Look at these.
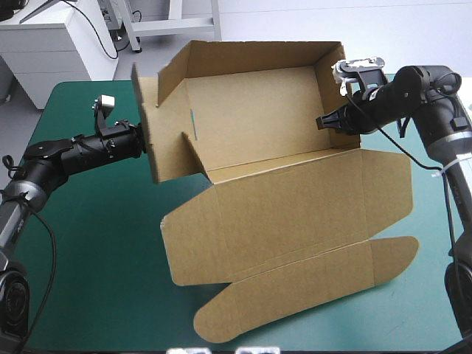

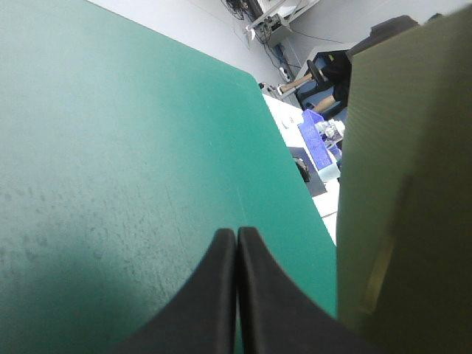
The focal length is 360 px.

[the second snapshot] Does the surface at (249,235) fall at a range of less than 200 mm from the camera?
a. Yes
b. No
a
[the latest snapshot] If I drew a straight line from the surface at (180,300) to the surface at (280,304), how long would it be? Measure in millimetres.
21 mm
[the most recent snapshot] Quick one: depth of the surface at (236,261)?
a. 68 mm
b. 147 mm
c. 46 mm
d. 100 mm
d
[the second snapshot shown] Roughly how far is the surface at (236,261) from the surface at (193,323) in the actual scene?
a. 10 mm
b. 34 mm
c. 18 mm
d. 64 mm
b
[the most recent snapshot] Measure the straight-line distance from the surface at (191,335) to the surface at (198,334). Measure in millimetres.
1 mm
